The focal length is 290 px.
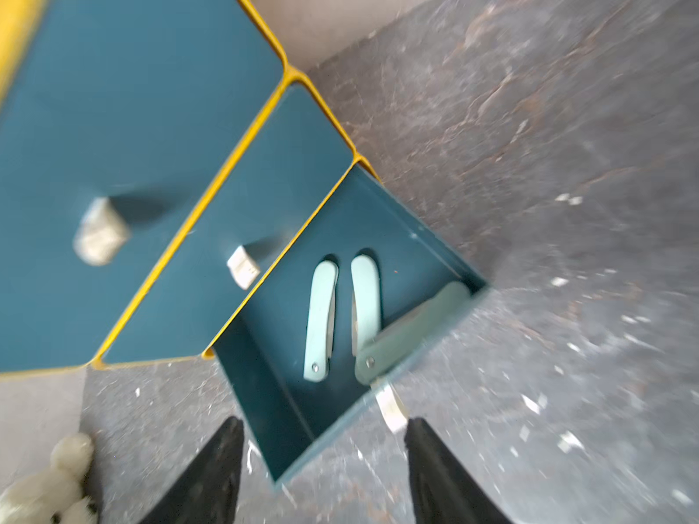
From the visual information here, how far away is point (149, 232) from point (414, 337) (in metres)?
0.177

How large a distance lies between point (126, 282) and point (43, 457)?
1.751 ft

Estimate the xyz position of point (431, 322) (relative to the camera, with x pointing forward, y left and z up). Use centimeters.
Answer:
(21.9, -5.9, -4.1)

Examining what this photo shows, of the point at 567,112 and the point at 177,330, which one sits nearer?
the point at 177,330

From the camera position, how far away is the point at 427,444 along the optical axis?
0.260ft

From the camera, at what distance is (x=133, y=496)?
33.1cm

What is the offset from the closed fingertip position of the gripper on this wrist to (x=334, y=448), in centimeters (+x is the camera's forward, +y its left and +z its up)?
(14.9, 0.7, -9.4)

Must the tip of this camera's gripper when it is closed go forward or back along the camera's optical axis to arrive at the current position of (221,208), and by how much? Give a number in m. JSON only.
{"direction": "forward", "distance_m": 0.054}

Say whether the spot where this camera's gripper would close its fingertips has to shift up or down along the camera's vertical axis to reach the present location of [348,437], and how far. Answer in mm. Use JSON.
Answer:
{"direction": "down", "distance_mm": 83}

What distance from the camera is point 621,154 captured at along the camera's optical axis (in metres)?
0.204

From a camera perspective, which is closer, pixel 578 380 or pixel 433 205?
pixel 578 380

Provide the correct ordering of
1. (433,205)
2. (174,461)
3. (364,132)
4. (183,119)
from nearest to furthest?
(183,119), (433,205), (364,132), (174,461)

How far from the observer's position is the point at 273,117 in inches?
5.33

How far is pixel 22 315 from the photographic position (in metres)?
0.115

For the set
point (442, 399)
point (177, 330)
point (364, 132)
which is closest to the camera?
point (177, 330)

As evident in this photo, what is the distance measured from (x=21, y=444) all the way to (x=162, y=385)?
0.289m

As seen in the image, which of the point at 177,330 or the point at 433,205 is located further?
the point at 433,205

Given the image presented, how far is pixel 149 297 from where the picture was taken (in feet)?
0.503

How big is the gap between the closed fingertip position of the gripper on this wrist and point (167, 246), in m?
0.113

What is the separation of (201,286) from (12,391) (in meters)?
0.502

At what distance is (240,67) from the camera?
0.113 meters

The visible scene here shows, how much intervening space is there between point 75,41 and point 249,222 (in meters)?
0.098

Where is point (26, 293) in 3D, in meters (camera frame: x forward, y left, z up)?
(0.110, 0.133, -0.012)

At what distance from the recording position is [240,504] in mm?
271

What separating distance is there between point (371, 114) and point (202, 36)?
0.213 meters

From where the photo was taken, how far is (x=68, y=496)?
337 millimetres

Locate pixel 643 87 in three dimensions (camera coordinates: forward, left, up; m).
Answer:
(0.206, -0.189, 0.105)
